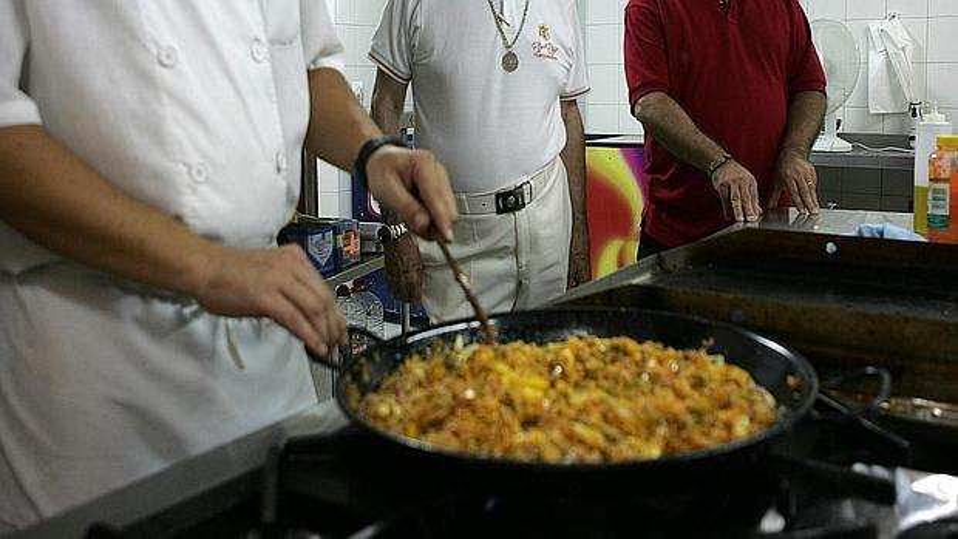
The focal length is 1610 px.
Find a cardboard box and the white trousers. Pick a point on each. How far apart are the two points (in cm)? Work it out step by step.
Cardboard box: at (314, 243), depth ≈ 359.0 cm
White trousers: at (504, 254), depth ≈ 365.8 cm
Gap across the image ≈ 42.6 cm
Depth gap = 365.8 − 359.0 = 6.8 cm
Distance = √(gap across the image² + depth gap²) = √(42.6² + 6.8²) = 43.1 cm
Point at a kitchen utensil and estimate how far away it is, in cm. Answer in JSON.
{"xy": [468, 294], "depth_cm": 235.9}
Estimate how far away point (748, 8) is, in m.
3.785
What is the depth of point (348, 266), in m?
3.742
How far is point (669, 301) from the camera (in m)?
2.593
